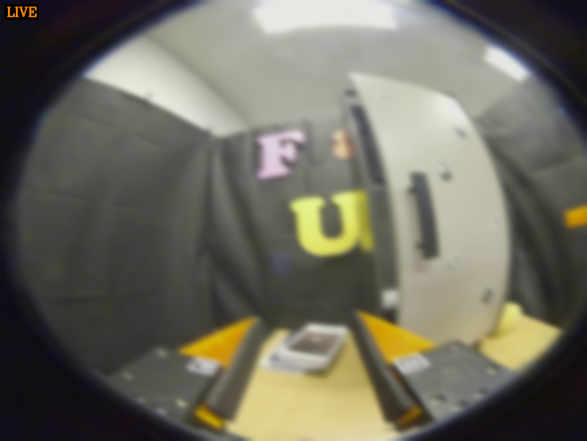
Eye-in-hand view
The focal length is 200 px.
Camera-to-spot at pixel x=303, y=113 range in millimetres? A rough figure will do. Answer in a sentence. The spot at pixel x=303, y=113 sits about 2408 mm away.
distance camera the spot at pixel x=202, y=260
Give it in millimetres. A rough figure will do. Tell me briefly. Roughly 1028 mm from the viewpoint.
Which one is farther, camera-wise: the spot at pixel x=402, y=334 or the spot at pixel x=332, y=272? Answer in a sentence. The spot at pixel x=332, y=272 lies farther out.
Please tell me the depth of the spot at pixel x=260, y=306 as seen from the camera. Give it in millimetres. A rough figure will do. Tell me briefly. Approximately 1006 mm.
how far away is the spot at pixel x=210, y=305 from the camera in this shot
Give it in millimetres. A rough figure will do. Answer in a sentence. That's 964 mm.
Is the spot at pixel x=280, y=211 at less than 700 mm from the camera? no
